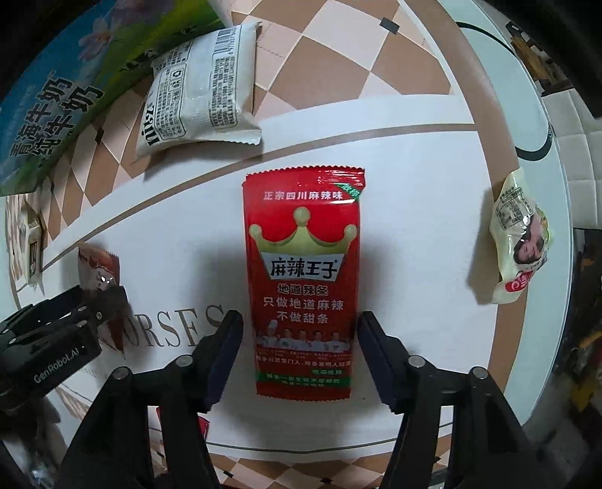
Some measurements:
Taking the red spicy-strip packet located at (x=301, y=214) as reference, the white packet located at (x=199, y=97) appears on the left side in the photo.
Along the image's vertical axis, the white packet located at (x=199, y=97) is displaced from the red spicy-strip packet located at (x=301, y=214) in this direction: up.
